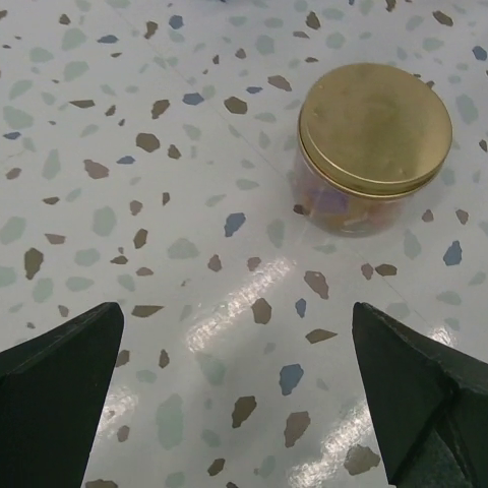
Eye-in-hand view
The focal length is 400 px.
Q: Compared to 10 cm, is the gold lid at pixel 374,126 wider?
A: No
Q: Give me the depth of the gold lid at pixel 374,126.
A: Around 8.3 in
